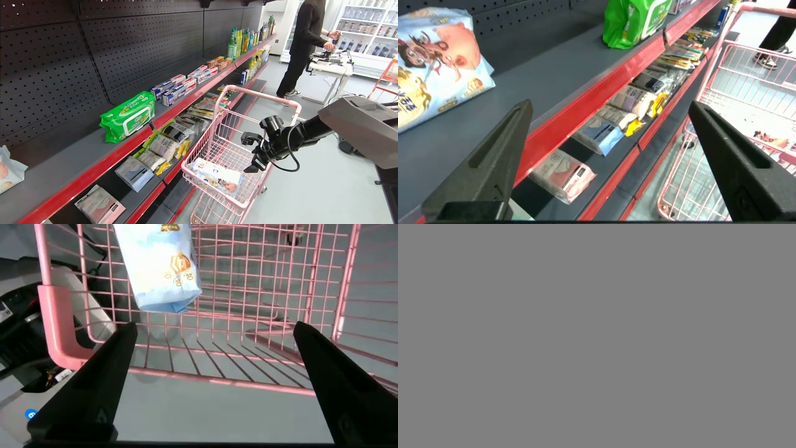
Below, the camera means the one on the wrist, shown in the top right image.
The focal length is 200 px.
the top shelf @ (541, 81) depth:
33.5 cm
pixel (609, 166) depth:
71.2 cm
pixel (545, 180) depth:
63.6 cm
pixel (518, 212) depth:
52.1 cm
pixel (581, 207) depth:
61.4 cm
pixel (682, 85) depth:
104.1 cm
